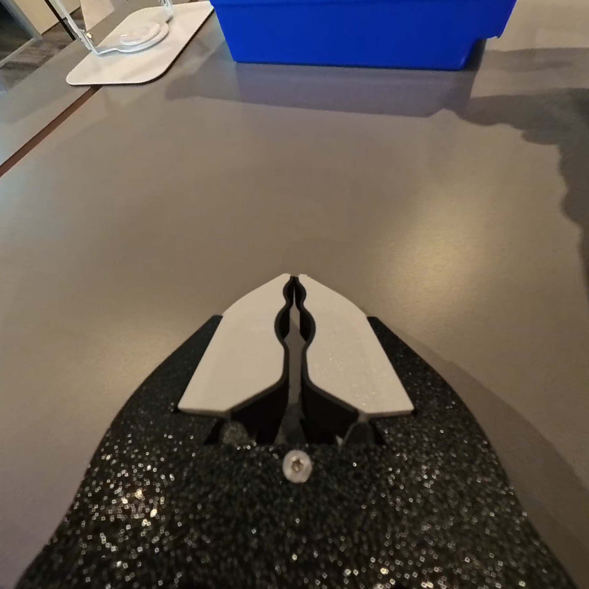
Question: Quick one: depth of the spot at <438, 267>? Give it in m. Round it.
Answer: 0.16 metres.

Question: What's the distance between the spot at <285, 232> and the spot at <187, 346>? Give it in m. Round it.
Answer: 0.13 metres.

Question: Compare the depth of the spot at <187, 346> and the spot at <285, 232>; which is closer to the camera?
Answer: The spot at <187, 346>.

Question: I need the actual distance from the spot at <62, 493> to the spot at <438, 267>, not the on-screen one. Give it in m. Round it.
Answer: 0.26 metres.

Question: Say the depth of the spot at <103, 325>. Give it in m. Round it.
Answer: 0.18 metres.

